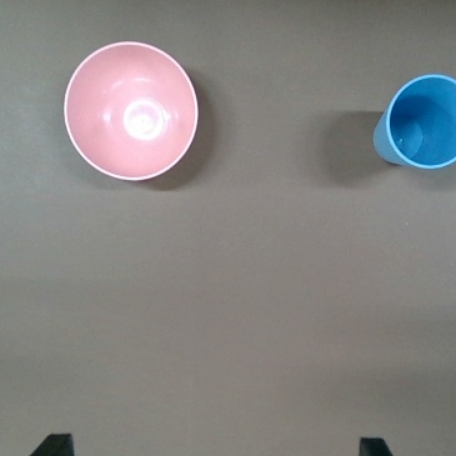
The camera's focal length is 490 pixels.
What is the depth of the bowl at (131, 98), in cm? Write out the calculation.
Physical size ≈ 13.7 cm
Opposite edges: (82, 62), (179, 159)
Size in the image = √((179 − 82)² + (159 − 62)²) = 137 px
Depth = focal length × physical size ÷ size in the image = 490 × 13.7 ÷ 137 = 49.0 cm
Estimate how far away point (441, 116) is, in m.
0.488
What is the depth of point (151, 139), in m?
0.534
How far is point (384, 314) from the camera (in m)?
0.567
